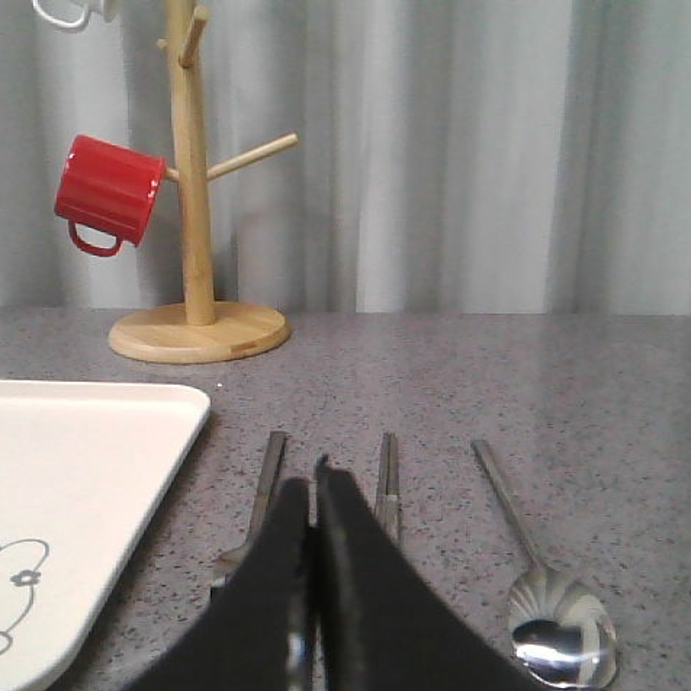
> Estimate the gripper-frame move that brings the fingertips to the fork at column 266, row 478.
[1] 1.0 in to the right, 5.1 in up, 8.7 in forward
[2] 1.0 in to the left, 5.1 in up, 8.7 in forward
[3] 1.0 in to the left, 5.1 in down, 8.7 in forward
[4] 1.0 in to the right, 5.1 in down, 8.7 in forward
[3] 1.0 in to the left, 5.1 in down, 8.7 in forward
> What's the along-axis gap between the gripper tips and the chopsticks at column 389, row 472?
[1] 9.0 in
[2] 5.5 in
[1] 9.0 in
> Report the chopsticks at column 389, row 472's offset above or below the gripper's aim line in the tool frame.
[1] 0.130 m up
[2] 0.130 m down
[2] 0.130 m down
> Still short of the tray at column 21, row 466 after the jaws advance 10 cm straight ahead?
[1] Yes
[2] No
[1] Yes
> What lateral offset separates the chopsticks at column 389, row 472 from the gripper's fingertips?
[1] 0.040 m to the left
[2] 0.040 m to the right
[2] 0.040 m to the right
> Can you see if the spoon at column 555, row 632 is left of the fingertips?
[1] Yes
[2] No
[2] No
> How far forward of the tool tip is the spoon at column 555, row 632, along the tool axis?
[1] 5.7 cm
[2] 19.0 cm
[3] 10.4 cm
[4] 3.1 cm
[3] 10.4 cm
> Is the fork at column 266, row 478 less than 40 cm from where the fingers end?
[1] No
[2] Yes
[2] Yes
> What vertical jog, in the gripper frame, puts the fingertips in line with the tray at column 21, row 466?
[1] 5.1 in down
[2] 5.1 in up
[1] 5.1 in down
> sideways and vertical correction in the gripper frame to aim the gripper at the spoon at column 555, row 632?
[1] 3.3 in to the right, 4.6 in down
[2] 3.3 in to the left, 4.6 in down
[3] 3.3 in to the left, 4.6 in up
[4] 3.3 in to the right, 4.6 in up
[1] 3.3 in to the right, 4.6 in down
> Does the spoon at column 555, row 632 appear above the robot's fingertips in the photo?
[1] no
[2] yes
[1] no
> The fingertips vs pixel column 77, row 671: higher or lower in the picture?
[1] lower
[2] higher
[2] higher
